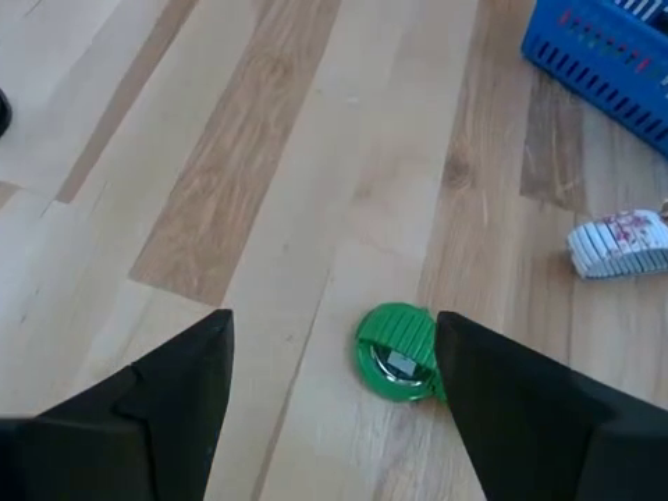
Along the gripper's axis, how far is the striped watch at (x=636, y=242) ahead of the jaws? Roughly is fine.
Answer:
approximately 9cm
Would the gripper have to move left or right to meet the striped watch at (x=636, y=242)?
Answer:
right
